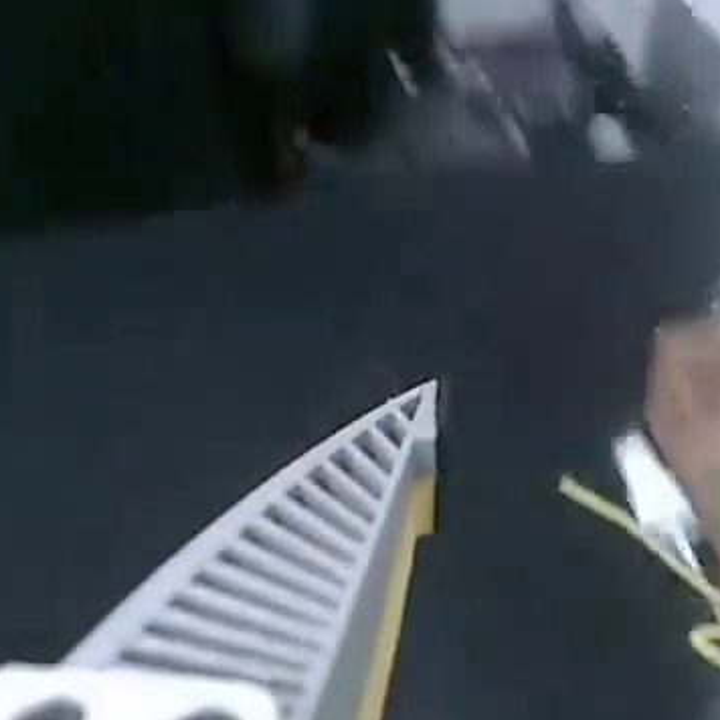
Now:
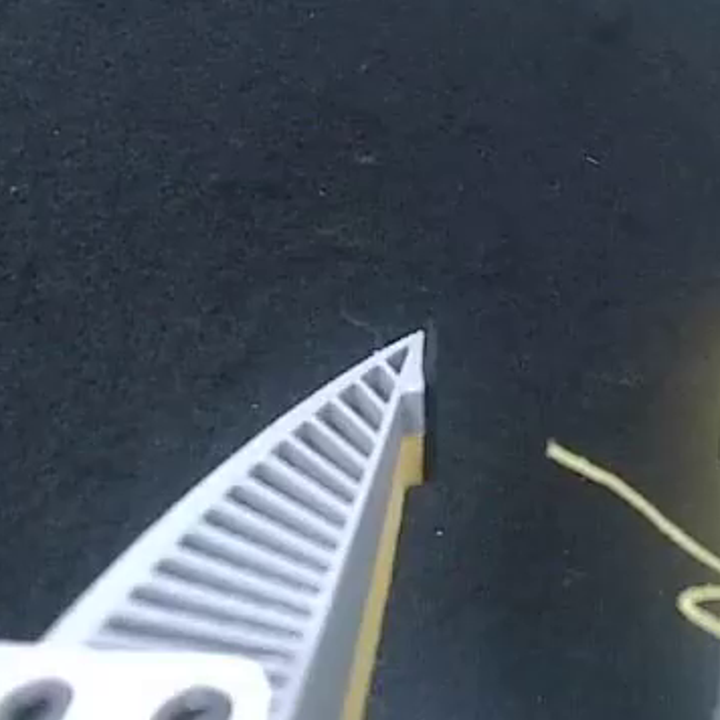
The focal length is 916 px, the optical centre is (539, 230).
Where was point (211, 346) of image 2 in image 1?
hidden
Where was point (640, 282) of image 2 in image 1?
[459, 549]
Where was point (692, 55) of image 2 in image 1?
[469, 352]
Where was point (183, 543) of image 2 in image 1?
on the gripper
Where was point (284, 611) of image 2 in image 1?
on the gripper
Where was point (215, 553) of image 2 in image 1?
on the gripper
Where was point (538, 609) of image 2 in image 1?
out of view
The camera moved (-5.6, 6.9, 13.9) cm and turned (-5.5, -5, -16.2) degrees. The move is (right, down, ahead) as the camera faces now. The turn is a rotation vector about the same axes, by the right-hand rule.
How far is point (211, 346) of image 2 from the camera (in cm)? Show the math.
Match in image 1: hidden, so can't triangulate
Depth: about 20.9 cm
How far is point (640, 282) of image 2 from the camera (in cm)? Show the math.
Match in image 1: (459, 549)
Lens distortion: small
Corrected for the turn = (459, 549) rotated by (5.5, 5, 16.2) degrees = (469, 430)
Parallax in x = 469 - 640 = -171 px
Pixels from centre = 469 - 539 = -70 px
Depth = (focal length * move right - pixels from centre * move ahead) / parallax = (916 * (-5.6) - (-70) * 13.9) / (-171) = (-5129.6 - (-973)) / (-171) = -4156.6 / (-171) = 24.3 cm
